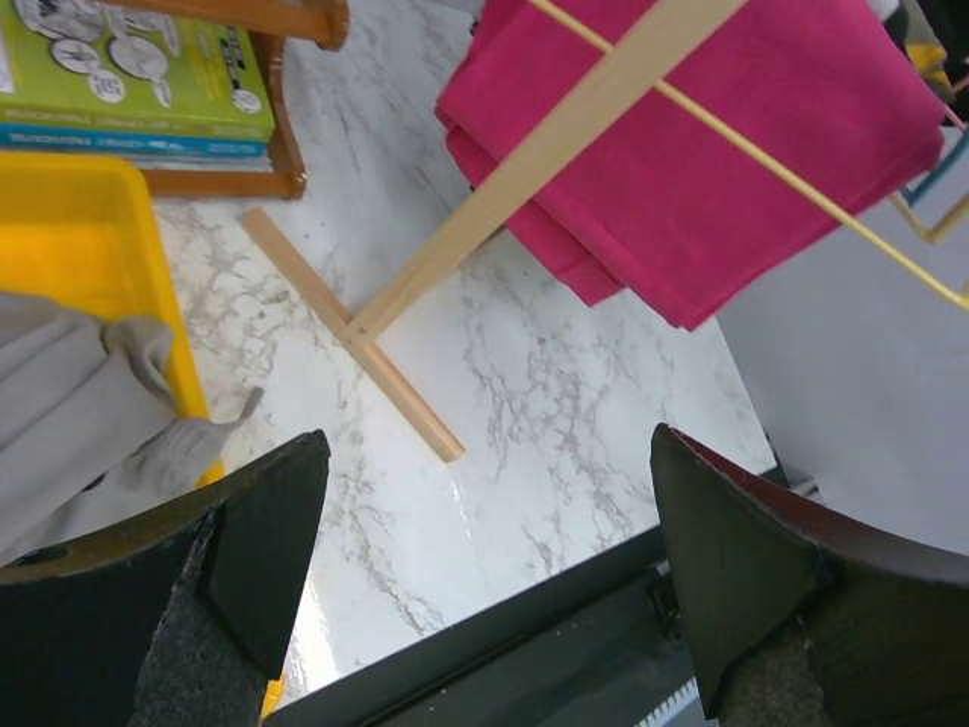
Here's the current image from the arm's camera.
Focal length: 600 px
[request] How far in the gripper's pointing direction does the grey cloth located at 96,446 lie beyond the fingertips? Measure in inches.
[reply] about 3.2 inches
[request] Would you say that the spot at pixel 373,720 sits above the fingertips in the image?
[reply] no
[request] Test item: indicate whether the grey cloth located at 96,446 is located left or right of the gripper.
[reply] left
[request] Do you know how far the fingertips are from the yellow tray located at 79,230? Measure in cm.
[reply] about 42.2 centimeters
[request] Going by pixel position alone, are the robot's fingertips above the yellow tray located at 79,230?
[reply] no
